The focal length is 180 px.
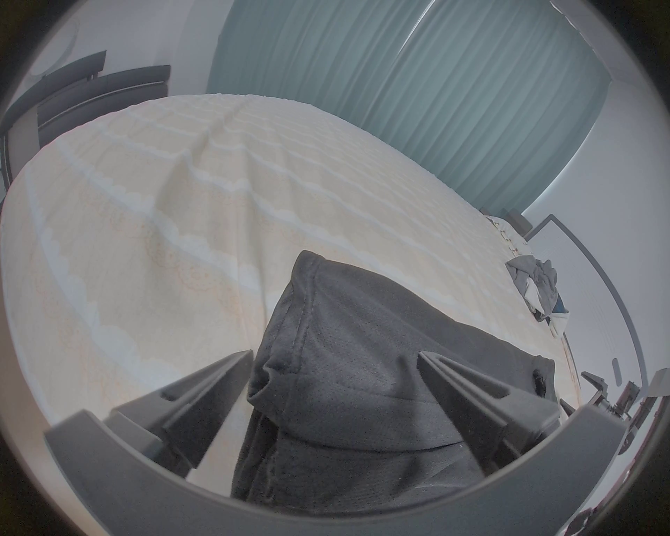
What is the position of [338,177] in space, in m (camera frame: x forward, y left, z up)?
(0.261, -0.007, 0.141)

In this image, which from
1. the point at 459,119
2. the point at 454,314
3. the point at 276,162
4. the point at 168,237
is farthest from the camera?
the point at 459,119

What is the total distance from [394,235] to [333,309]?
0.147m

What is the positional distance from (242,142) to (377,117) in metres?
1.406

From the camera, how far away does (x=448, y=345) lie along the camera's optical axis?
141mm

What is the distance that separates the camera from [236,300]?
0.095 metres

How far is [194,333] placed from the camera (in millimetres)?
76

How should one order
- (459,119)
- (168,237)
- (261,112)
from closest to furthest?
1. (168,237)
2. (261,112)
3. (459,119)

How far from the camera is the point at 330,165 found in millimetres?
282

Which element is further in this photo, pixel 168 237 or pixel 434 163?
pixel 434 163

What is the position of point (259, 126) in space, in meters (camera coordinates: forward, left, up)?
(0.285, 0.146, 0.279)

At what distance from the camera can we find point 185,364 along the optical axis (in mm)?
65

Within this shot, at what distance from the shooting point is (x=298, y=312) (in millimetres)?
110

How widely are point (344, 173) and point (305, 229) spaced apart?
17.9cm

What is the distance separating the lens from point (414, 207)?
0.329m

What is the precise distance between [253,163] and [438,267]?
0.272m

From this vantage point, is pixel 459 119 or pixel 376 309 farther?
pixel 459 119

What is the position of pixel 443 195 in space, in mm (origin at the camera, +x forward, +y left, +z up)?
(612, -429, 285)

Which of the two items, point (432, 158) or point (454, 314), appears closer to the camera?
point (454, 314)

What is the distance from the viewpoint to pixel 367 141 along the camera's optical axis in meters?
0.632

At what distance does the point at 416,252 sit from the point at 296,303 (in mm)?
177

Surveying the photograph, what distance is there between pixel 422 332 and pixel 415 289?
0.164 feet

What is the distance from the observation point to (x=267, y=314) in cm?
10.0
